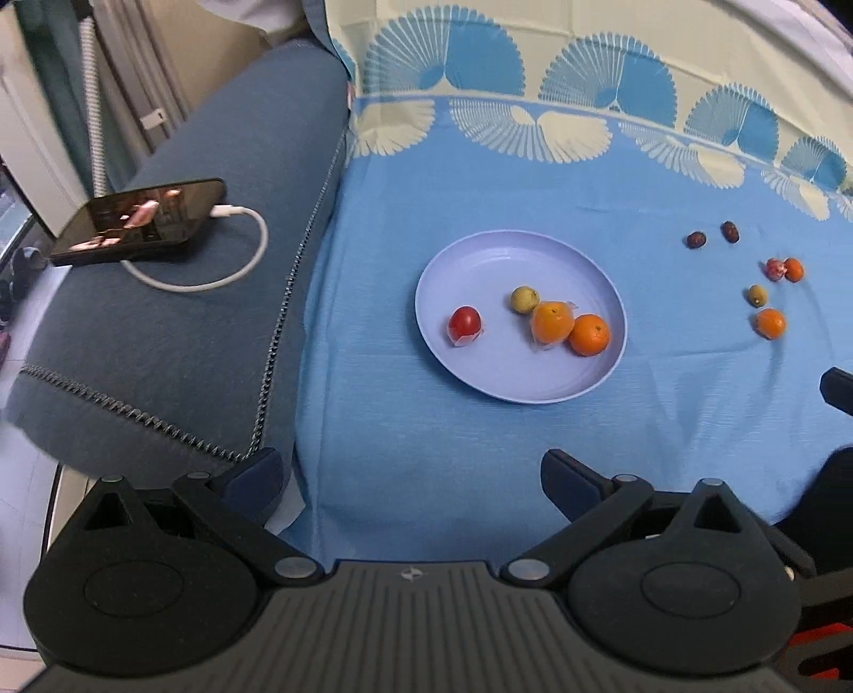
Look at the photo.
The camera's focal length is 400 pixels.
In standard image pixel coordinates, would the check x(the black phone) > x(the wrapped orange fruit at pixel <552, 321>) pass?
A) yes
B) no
B)
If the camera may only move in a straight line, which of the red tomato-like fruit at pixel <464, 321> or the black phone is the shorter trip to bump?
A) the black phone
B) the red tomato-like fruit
A)
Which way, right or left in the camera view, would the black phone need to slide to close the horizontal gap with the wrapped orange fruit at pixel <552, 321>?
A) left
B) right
B)
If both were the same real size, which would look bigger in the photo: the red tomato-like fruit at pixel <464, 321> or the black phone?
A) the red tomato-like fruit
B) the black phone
B)
